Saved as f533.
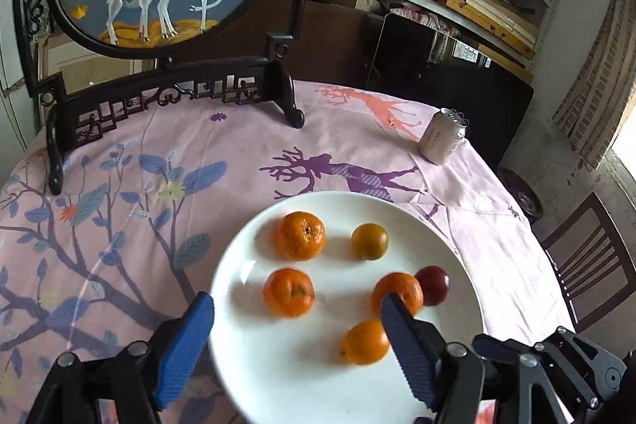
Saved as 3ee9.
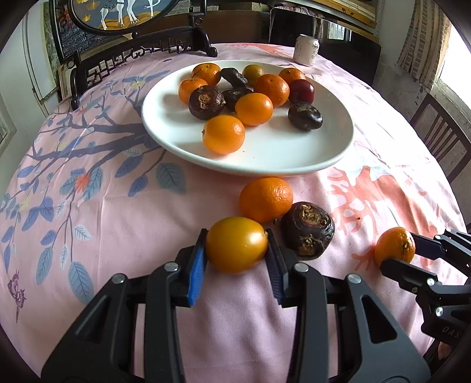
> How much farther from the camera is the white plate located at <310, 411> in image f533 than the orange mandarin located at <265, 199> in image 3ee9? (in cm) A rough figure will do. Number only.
5
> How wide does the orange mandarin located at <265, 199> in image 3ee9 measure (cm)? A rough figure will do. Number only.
4
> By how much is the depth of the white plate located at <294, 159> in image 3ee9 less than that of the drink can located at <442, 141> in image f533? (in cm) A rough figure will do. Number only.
23
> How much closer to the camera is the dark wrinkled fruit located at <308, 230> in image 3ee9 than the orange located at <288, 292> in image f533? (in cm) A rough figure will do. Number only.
9
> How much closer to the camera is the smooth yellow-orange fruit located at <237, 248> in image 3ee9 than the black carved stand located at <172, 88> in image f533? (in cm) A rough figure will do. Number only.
24
